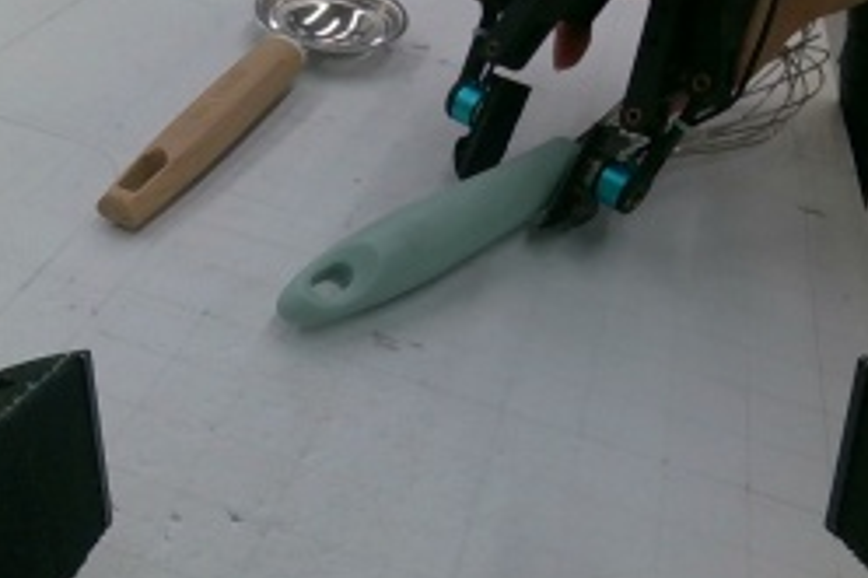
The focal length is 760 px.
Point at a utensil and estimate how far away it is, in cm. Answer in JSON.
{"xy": [327, 15], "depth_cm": 36.1}
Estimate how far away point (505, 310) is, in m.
0.253
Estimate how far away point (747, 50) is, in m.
0.250
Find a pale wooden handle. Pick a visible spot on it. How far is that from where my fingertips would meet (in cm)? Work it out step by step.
Where the fingertips would meet: at (461, 386), depth: about 11.2 cm
Pale wooden handle: at (250, 89), depth: about 29.8 cm
Forward = object depth - fingertip depth = 29.8 - 11.2 = 18.6 cm
Right of the fingertips: about -6.5 cm
Down from the fingertips: about -10.6 cm
Distance = sqrt(forward^2 + right^2 + down^2) = sqrt(18.6^2 + (-6.5)^2 + (-10.6)^2) = 22.4 cm
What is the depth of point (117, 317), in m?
0.232
